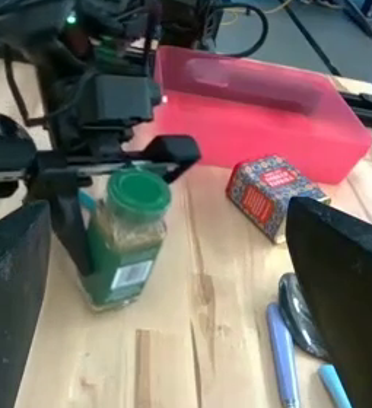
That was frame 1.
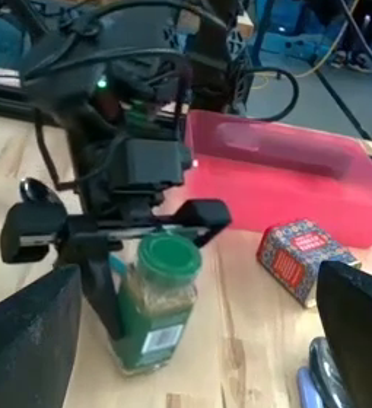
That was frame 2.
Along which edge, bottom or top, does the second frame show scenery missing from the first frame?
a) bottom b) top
b) top
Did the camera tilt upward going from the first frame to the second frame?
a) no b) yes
b) yes
